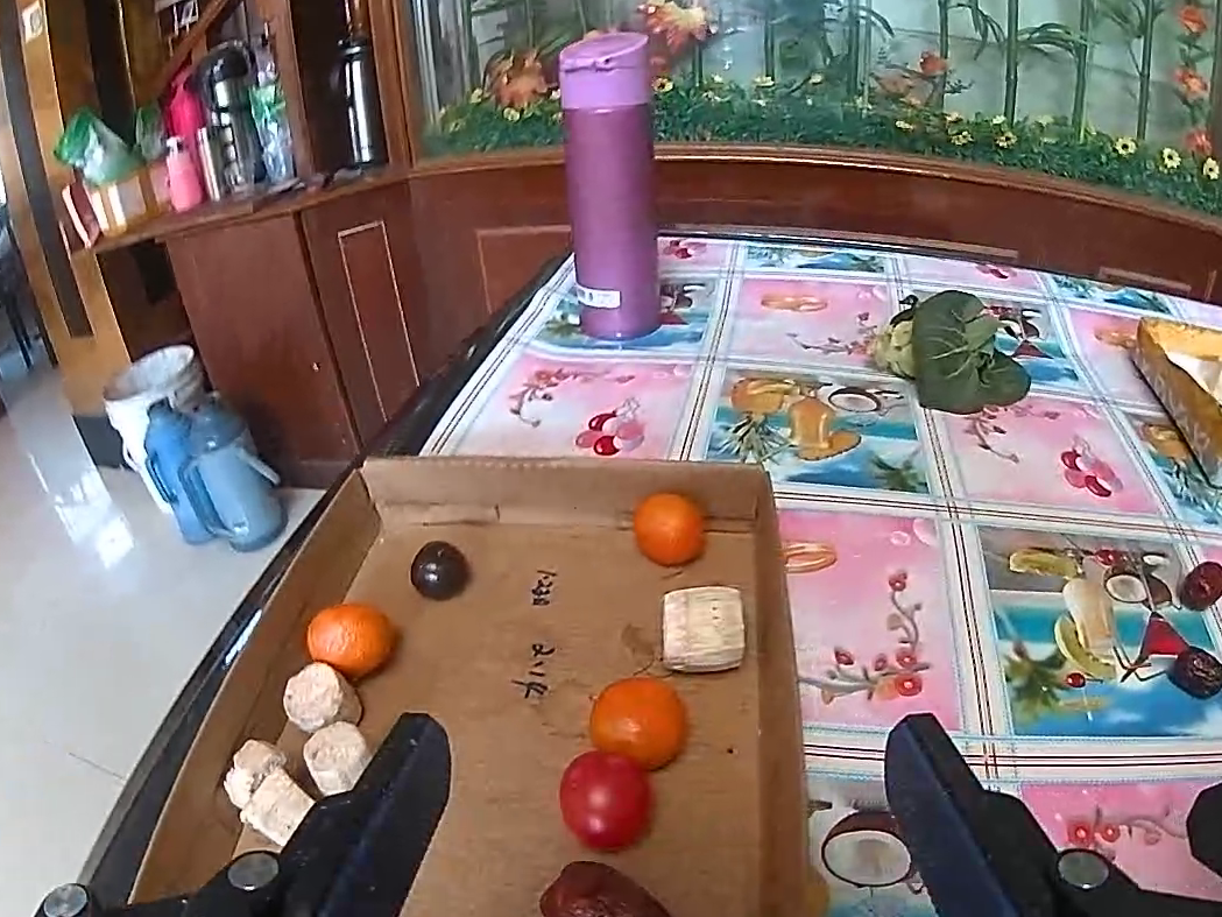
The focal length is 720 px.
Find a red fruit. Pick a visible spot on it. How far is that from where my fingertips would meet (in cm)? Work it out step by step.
Where the fingertips would meet: at (667, 717), depth: about 13.1 cm
Red fruit: at (604, 795), depth: about 21.0 cm
Forward = object depth - fingertip depth = 21.0 - 13.1 = 7.9 cm
Right of the fingertips: about -2.0 cm
Down from the fingertips: about 4.7 cm
Total distance = sqrt(forward^2 + right^2 + down^2) = sqrt(7.9^2 + (-2.0)^2 + 4.7^2) = 9.4 cm
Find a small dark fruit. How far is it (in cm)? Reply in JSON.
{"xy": [442, 573], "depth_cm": 30.3}
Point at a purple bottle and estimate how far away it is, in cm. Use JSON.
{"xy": [604, 69], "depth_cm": 38.9}
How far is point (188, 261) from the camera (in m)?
1.256
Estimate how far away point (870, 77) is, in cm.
111.5
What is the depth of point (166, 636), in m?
1.277
